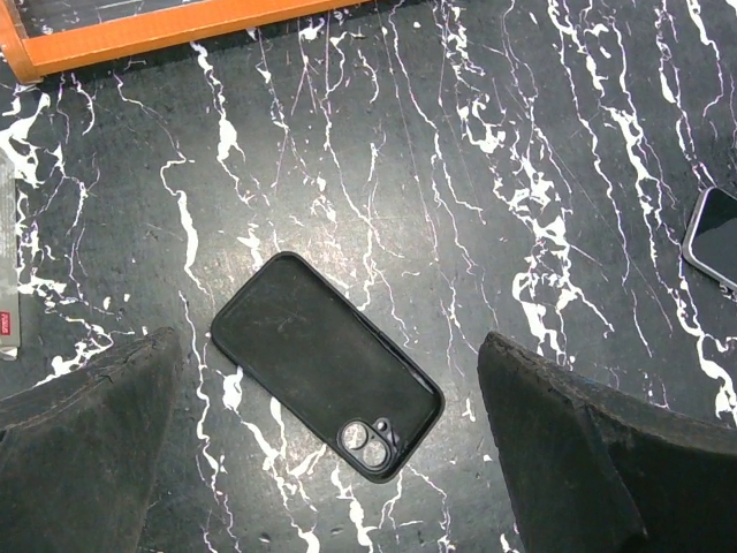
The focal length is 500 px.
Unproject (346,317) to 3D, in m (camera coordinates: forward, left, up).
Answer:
(0.324, 0.015, -0.027)

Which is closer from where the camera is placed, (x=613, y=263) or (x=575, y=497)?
(x=575, y=497)

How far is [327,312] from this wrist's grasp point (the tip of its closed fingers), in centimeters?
17.3

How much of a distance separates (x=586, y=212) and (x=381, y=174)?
16.7 centimetres

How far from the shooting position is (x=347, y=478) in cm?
31.5

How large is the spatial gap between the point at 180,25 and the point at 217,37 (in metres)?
0.031

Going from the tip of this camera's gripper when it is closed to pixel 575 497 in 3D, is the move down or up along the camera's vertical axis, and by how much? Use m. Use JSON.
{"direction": "down", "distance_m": 0.021}

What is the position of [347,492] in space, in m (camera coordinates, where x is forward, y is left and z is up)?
(0.314, 0.014, -0.137)

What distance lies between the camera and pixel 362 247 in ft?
1.108

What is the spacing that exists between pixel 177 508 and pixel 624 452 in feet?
0.914

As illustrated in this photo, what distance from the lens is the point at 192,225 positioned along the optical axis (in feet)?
1.006

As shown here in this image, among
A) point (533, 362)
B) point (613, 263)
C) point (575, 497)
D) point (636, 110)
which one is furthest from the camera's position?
point (636, 110)

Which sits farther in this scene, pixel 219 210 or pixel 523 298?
pixel 523 298

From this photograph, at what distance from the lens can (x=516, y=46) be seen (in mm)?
395

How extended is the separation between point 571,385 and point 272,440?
24.0 cm

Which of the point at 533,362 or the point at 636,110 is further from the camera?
the point at 636,110

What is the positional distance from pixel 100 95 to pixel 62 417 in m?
0.283

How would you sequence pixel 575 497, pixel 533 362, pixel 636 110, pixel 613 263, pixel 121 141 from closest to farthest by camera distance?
1. pixel 575 497
2. pixel 533 362
3. pixel 121 141
4. pixel 613 263
5. pixel 636 110

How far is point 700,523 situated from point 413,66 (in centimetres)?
35.6

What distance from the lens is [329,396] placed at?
0.314 meters

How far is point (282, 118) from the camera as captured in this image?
333 mm

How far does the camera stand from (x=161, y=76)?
312 mm

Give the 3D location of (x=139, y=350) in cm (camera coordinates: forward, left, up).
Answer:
(11.8, 5.6, -1.8)

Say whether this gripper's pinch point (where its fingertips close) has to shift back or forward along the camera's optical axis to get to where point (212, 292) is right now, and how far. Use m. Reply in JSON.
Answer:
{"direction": "forward", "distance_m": 0.156}

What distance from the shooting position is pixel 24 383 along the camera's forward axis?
26.8 centimetres

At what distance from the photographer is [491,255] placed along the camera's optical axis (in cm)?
36.5

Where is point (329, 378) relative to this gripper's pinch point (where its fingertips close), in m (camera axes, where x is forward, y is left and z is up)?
(0.167, 0.013, -0.046)
